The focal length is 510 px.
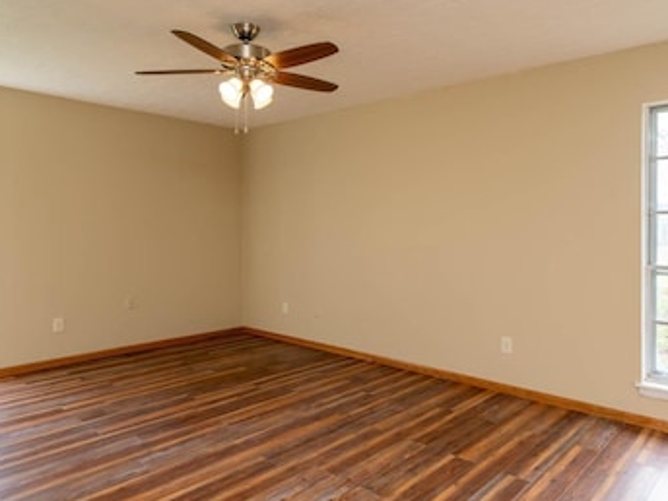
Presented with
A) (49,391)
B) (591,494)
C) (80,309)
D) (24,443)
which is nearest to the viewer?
(591,494)

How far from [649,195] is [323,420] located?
2824 millimetres

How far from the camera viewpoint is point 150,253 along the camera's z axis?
232 inches

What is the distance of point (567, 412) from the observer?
3.73m

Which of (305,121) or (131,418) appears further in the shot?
(305,121)

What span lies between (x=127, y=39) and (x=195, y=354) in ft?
10.9

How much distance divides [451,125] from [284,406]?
2.81 m

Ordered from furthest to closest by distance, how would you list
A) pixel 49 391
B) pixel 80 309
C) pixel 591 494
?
pixel 80 309 > pixel 49 391 > pixel 591 494

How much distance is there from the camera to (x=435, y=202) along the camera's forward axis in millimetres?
4708

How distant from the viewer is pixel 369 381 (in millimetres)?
4571

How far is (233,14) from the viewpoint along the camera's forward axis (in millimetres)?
3079

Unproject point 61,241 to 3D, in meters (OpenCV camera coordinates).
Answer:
(-2.70, -0.08, 5.24)

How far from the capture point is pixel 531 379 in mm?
4042

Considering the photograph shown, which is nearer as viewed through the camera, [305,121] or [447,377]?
[447,377]

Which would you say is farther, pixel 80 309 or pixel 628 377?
pixel 80 309

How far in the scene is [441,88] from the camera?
461 centimetres

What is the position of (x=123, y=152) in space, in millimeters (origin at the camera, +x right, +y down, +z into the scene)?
(-2243, -1050, 5611)

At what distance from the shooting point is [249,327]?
6.76m

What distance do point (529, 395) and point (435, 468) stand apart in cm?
153

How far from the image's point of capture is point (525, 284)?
4085 millimetres

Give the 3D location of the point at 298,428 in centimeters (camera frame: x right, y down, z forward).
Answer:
(-23, 122, 351)

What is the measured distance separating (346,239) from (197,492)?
3.30 metres

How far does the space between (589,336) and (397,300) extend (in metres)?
1.86
